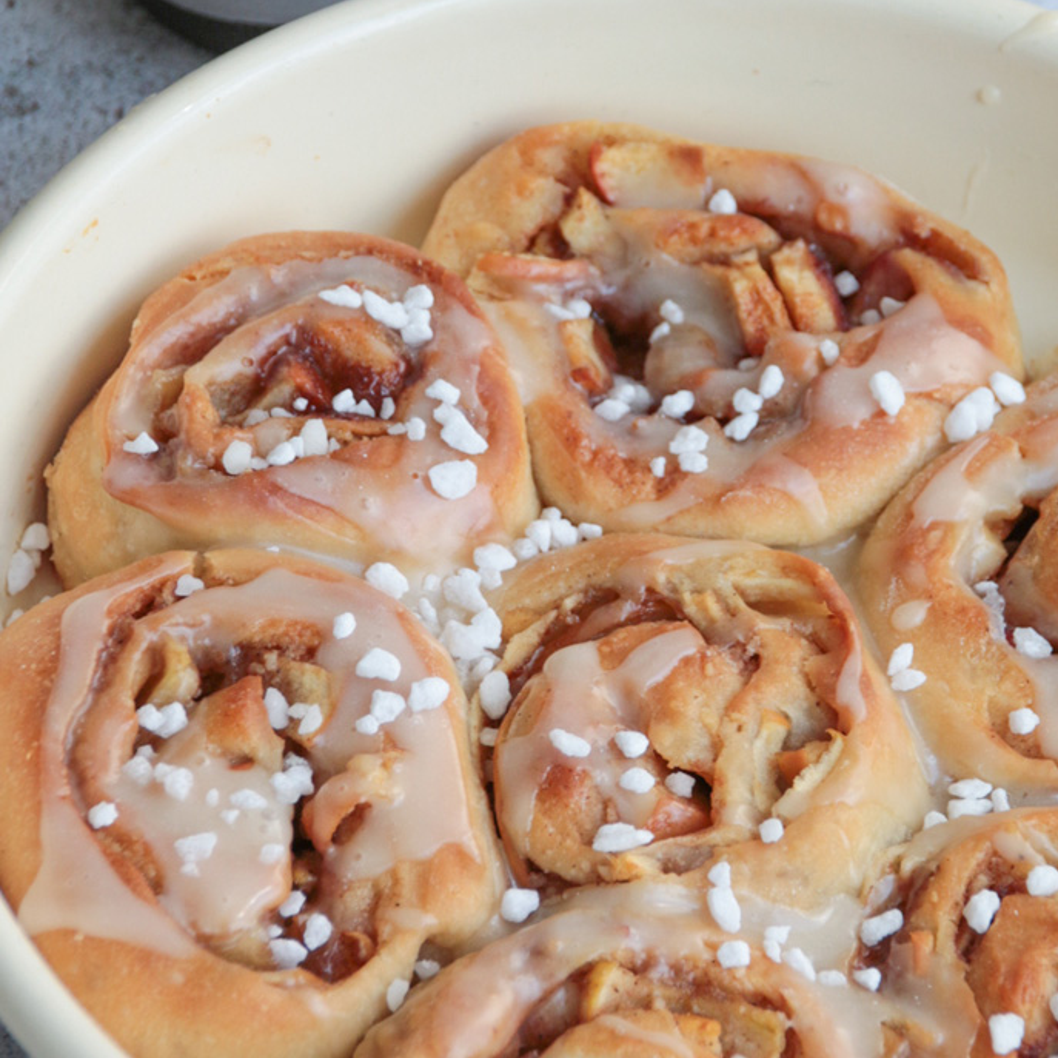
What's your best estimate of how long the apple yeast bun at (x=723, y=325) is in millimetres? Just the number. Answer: 90
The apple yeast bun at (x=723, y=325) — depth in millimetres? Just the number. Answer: 374
